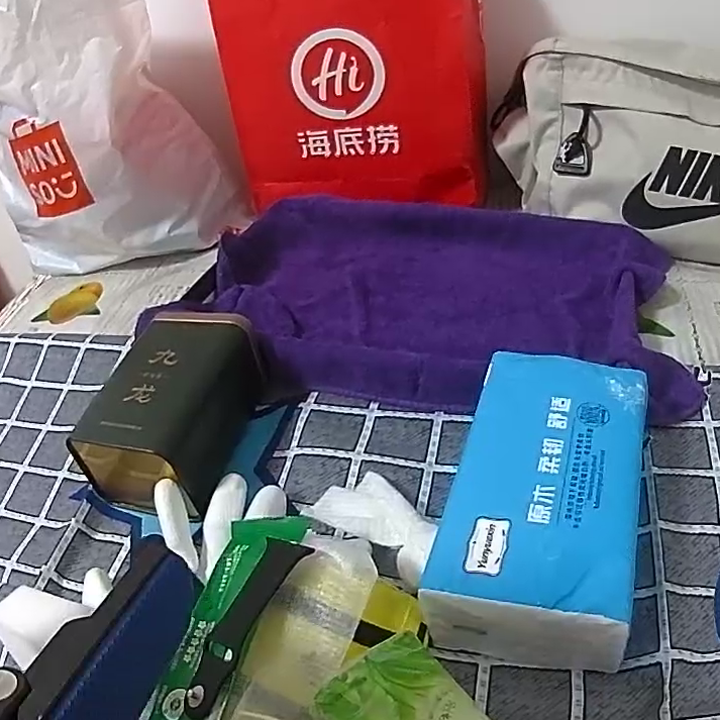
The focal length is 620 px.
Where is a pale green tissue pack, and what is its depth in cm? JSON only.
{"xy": [397, 717], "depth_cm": 21.4}
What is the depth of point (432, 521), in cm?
32.2
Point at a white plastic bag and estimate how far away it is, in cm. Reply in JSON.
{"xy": [105, 171], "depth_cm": 47.1}
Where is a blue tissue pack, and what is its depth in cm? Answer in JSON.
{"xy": [531, 562], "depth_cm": 24.4}
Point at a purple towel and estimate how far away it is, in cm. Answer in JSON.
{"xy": [369, 298], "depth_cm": 48.7}
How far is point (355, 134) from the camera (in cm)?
52.4
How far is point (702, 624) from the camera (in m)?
0.269
